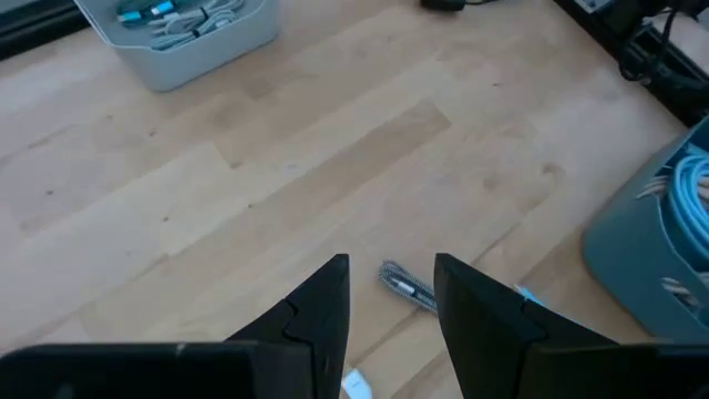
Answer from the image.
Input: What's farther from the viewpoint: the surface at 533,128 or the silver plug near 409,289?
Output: surface at 533,128
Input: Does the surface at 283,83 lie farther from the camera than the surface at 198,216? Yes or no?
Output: yes
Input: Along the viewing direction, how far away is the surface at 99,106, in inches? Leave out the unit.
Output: 15.7
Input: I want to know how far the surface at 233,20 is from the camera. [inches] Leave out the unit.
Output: 16.8
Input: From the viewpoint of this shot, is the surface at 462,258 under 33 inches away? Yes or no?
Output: yes
